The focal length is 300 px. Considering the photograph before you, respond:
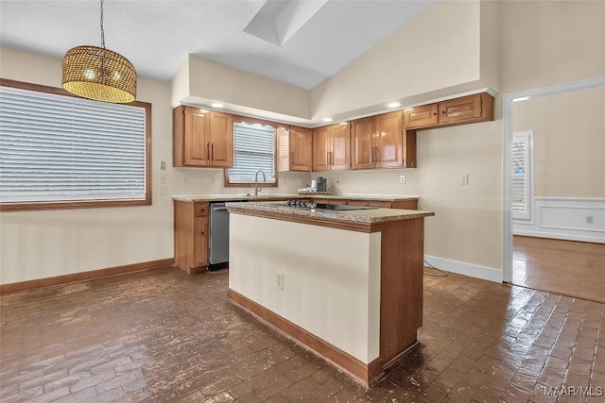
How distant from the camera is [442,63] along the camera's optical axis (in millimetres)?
3330

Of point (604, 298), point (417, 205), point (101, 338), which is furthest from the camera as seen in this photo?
point (417, 205)

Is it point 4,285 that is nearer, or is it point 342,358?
point 342,358

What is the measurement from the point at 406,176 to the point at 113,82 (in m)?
3.69

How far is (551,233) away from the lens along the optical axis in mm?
6027

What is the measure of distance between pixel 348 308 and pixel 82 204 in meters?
3.35

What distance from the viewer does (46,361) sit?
1941 mm

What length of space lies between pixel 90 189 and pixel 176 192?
3.27ft

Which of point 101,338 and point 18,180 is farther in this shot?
point 18,180

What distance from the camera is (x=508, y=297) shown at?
3027 millimetres

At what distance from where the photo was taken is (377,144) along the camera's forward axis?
4.43 metres

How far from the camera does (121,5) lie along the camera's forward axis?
279 centimetres

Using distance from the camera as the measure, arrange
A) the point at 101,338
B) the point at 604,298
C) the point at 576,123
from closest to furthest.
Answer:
the point at 101,338
the point at 604,298
the point at 576,123

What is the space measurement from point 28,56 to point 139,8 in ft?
4.70

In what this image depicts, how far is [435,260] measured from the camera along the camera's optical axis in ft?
13.5

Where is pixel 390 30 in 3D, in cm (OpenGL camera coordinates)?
(109, 211, -375)

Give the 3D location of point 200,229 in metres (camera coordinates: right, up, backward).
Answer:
(-1.29, -0.36, -3.85)

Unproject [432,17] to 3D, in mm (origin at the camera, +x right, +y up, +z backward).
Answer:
(1457, 2066, -3406)

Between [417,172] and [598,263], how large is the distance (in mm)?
2763

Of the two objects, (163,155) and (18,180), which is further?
(163,155)

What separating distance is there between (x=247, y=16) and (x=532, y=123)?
595 cm

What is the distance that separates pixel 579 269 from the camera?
3939mm

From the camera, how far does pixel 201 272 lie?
393cm
